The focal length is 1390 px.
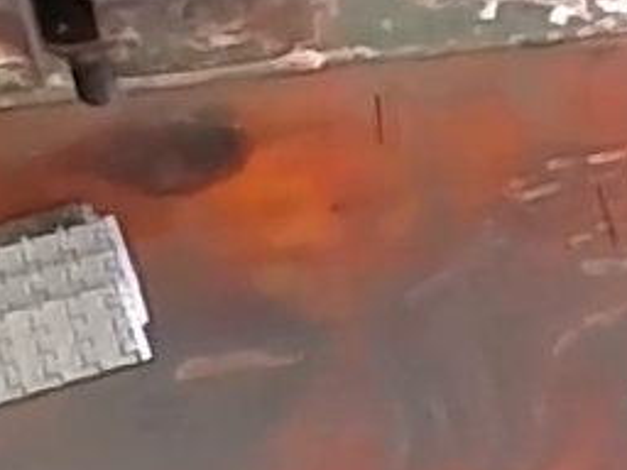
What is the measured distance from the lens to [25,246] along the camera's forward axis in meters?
0.378

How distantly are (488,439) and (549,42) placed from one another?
14.0 centimetres

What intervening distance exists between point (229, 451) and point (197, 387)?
0.020 metres

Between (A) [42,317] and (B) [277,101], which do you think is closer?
(A) [42,317]

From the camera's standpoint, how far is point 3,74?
1.124ft

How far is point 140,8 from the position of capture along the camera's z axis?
13.16 inches

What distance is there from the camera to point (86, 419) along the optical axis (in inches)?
13.93

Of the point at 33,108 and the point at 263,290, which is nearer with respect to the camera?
the point at 263,290

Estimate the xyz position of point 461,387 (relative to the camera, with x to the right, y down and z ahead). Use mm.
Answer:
(38, 39, 353)

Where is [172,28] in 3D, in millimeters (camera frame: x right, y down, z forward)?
(-33, -49, 338)

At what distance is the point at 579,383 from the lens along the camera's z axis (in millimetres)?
354

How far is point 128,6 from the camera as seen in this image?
334mm

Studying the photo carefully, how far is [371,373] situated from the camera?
0.357m

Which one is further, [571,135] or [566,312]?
[571,135]

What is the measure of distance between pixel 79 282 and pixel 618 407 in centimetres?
14.3

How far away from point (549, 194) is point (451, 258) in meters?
0.036

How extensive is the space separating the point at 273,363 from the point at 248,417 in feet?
0.055

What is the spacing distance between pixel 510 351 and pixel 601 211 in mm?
54

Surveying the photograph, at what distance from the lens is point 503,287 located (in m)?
0.371

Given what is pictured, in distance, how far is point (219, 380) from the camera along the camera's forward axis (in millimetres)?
359

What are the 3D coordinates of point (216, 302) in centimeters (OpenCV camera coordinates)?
(-2.6, 1.8, 37.4)
